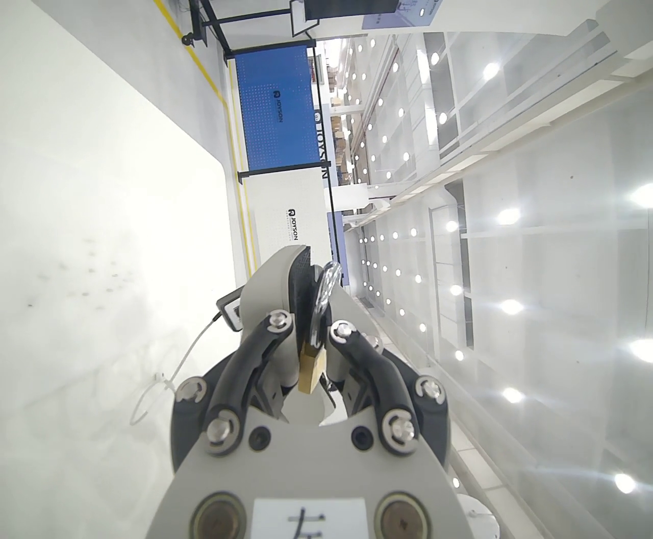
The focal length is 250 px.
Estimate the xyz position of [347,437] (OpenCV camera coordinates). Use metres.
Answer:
(0.008, 0.043, 0.061)

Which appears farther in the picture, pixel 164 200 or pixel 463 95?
pixel 463 95

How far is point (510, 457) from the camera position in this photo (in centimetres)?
577.8

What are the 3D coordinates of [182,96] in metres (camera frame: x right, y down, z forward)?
(-0.957, -1.222, 1.652)

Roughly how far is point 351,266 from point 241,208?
20.117 feet

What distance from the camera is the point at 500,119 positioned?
15.728 ft

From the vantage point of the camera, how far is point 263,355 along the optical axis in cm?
8.1

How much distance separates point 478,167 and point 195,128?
6.529 metres

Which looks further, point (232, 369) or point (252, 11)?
point (252, 11)

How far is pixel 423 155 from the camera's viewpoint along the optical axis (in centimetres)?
657.0

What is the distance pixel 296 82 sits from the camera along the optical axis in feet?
8.613

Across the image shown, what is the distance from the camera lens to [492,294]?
19.439 feet

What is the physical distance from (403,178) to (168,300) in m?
8.139

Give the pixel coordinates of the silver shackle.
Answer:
(327, 292)

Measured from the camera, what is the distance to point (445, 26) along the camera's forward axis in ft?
8.167

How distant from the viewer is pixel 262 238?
307.2 centimetres

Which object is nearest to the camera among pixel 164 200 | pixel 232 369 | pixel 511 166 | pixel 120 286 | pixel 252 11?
pixel 232 369

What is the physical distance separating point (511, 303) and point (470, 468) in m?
4.249
